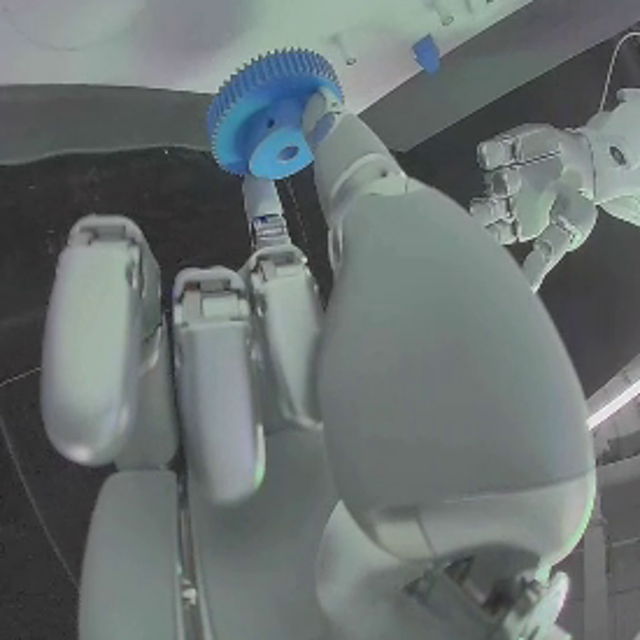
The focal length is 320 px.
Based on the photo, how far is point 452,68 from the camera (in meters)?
0.30

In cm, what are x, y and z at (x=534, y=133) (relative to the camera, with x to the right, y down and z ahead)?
(18.2, -11.9, 20.4)

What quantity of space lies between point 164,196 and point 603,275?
4.693 ft

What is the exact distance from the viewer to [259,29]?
14.0 centimetres

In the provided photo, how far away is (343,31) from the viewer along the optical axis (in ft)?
0.55

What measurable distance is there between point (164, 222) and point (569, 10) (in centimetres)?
77.4

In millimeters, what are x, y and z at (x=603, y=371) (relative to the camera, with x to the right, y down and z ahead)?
(1159, 241, 985)

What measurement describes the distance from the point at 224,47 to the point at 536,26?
1.169ft

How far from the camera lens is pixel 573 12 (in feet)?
0.71

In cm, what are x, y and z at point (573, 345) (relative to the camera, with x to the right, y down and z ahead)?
(96.1, 12.9, 97.2)

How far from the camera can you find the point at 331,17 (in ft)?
0.49

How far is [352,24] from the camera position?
164 mm

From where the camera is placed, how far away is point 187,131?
0.22 metres

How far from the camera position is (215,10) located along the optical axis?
114 mm

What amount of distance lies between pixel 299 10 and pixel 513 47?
12.83 inches

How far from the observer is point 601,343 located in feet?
3.13
